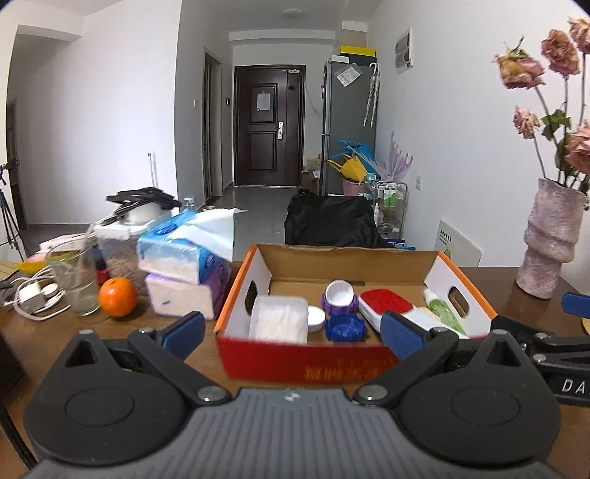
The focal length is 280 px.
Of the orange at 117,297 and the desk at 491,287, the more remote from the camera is the desk.
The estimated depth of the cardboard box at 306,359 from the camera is 25 cm.
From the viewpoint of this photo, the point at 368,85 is 247 cm away.
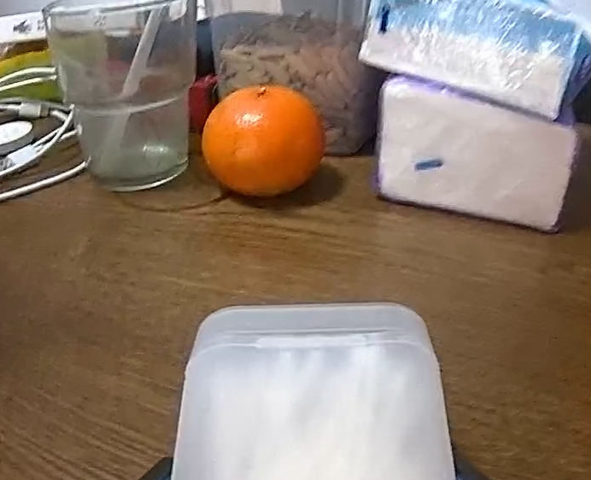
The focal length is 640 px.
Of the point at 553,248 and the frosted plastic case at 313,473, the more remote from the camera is the point at 553,248.
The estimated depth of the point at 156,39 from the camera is 32 cm.
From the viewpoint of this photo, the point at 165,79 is 33 cm away.
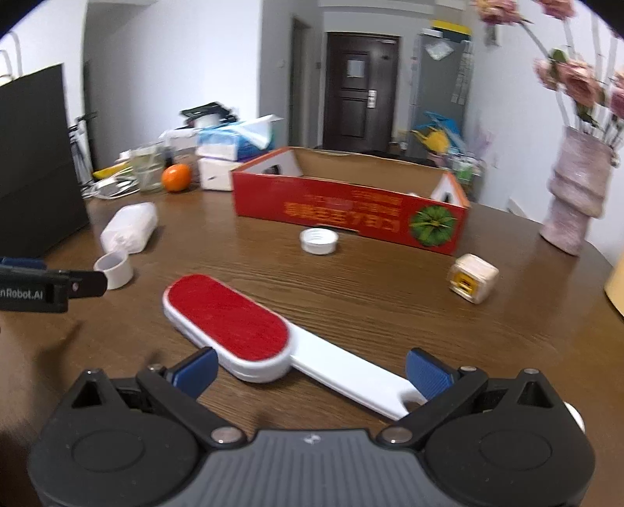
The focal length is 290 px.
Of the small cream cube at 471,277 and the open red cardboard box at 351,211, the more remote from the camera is the open red cardboard box.
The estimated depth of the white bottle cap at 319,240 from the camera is 34 cm.
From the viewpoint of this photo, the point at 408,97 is 368 cm away.
